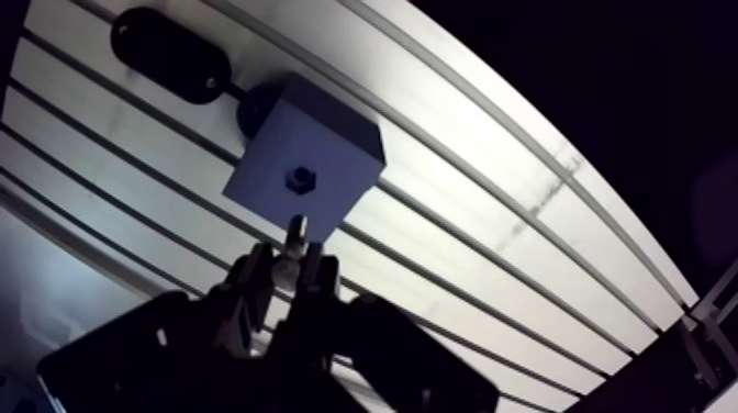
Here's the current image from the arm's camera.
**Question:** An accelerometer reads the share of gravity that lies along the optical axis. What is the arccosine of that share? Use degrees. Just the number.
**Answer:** 30

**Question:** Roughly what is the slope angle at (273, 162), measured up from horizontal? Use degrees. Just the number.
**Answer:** 1

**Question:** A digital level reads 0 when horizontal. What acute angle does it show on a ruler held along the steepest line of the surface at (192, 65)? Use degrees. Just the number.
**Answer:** 9

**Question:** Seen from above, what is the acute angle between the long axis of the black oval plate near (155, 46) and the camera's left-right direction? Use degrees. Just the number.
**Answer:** 38

